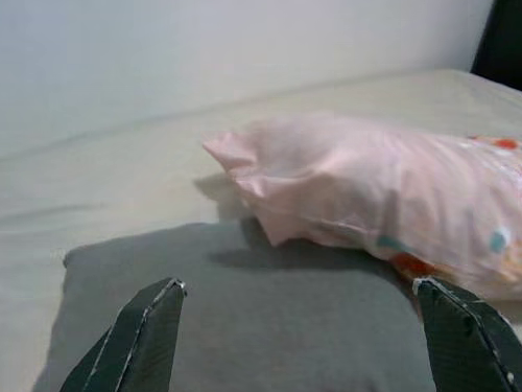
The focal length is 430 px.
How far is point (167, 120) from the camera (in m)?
0.970
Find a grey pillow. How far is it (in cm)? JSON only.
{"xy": [301, 326], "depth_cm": 39.5}
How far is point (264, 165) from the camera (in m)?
0.512
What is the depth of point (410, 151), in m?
0.404
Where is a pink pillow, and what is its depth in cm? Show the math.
Location: (498, 216)
Edges: (396, 265), (414, 131)
Span in pixels = √((414 − 396)² + (265 − 131)²) = 135 px
True span ≈ 14.0 cm
Depth = focal length × true span ÷ span in pixels = 430 × 14.0 ÷ 135 = 44.6 cm
